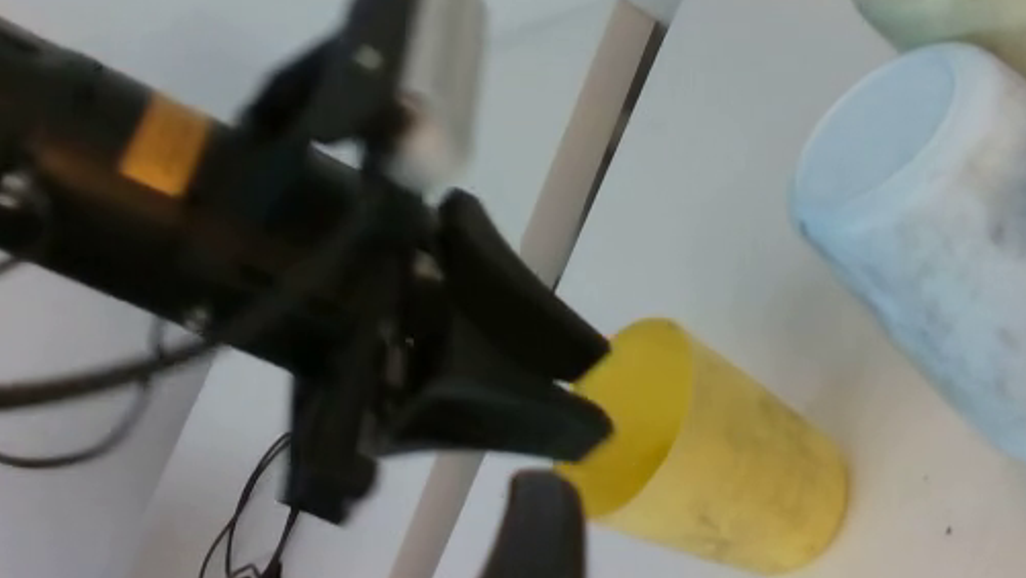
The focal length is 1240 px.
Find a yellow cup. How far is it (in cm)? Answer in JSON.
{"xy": [709, 470], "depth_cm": 42.1}
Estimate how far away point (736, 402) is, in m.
0.43
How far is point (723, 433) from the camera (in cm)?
42.4
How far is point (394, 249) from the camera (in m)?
0.36
